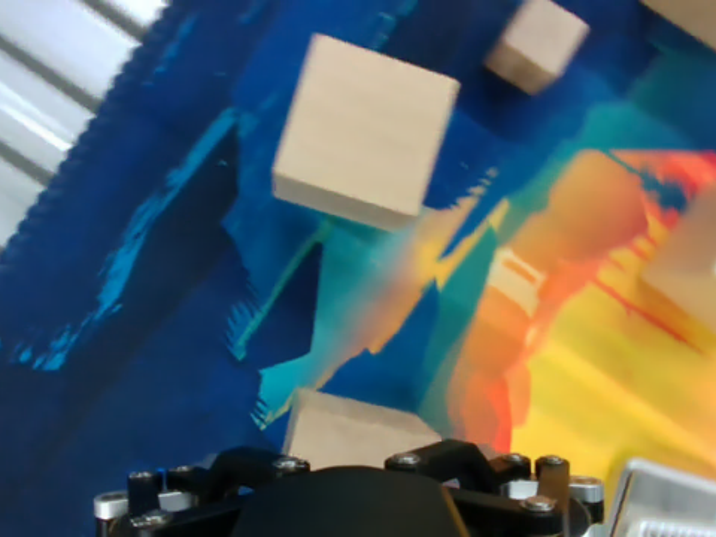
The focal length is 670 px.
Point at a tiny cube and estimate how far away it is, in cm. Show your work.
Position in the image: (543, 36)
Endpoints: (508, 27), (567, 65)
Size in the image = √((567 - 508)² + (65 - 27)²) = 70 px
Real size ≈ 3.2 cm
Depth = focal length × real size / size in the image = 670 × 3.2 / 70 = 30.6 cm
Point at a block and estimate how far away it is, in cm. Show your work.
Position in the image: (370, 112)
Endpoints: (290, 113), (436, 158)
Size in the image = √((436 - 290)² + (158 - 113)²) = 153 px
Real size ≈ 6.1 cm
Depth = focal length × real size / size in the image = 670 × 6.1 / 153 = 26.7 cm
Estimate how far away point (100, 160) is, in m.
0.317
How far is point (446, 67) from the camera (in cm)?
33.6
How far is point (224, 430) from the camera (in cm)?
32.0
